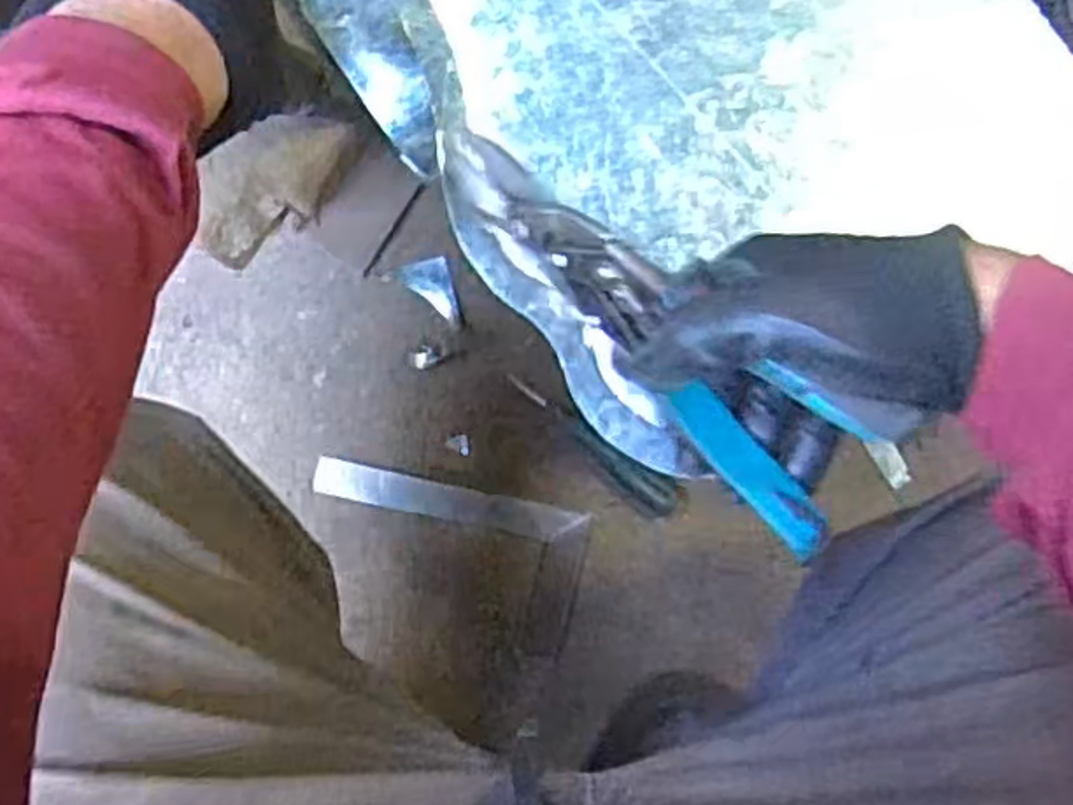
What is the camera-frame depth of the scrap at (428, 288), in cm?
77.0
